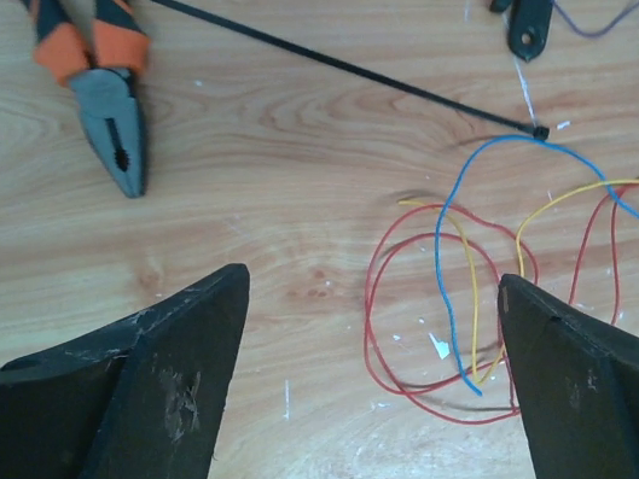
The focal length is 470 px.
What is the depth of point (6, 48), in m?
0.249
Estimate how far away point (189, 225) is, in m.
0.261
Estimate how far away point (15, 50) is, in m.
0.250
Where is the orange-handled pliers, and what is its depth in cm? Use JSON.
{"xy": [104, 87], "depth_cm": 24.1}
